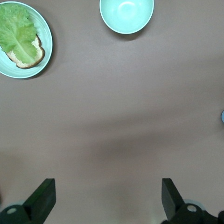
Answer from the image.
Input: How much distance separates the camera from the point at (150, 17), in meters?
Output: Approximately 0.457 m.
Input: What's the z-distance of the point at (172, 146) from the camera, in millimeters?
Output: The depth is 561 mm.
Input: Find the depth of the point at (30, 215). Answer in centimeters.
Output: The point at (30, 215) sits about 11.2 cm away.
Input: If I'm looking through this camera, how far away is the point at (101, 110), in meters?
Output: Its depth is about 0.552 m.
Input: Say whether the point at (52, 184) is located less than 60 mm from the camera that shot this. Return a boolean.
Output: false
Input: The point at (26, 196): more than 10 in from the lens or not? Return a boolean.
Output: true
